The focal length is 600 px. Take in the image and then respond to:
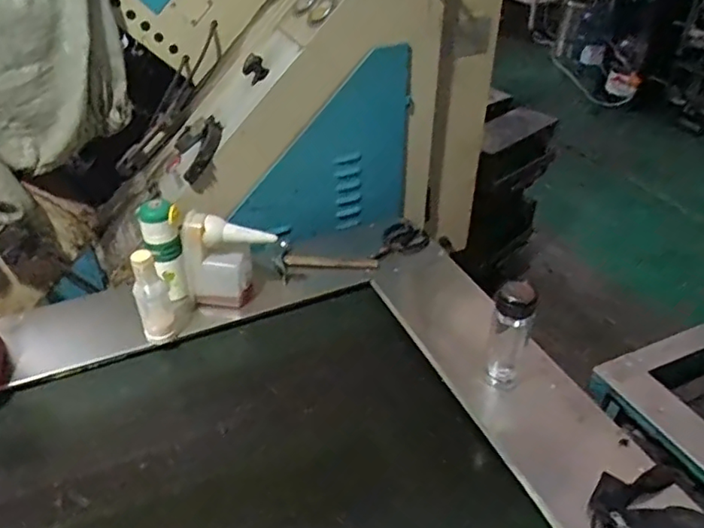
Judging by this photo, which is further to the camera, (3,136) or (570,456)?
(3,136)

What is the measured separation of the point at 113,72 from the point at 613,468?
4.268ft

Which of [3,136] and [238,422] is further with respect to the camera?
[3,136]

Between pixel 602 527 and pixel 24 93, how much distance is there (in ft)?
4.538

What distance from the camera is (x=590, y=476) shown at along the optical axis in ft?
3.203

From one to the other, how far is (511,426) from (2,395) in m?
0.928

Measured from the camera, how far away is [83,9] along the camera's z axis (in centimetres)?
126.3

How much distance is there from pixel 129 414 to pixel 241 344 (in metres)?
0.266

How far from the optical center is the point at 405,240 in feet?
4.831

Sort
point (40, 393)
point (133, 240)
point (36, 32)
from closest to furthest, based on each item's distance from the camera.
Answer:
point (40, 393)
point (36, 32)
point (133, 240)

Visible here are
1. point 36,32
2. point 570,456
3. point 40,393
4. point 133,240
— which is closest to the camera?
point 570,456

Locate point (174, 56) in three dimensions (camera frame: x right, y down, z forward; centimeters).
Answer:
(-43.6, -50.9, 143.8)

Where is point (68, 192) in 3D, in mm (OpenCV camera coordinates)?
(-719, -182, 1472)

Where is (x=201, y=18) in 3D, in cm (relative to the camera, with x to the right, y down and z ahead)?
(-36.2, -59.2, 142.0)

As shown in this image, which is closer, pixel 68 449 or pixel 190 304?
pixel 68 449

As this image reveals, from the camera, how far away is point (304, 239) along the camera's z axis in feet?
5.456

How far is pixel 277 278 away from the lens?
1371 mm

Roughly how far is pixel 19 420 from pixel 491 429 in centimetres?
85.8

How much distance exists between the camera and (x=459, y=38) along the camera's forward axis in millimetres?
1488

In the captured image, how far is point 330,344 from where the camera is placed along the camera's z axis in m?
1.288

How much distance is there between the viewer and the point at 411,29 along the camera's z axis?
136.2 cm

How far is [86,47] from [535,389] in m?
1.182

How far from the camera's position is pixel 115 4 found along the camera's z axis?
1341 millimetres
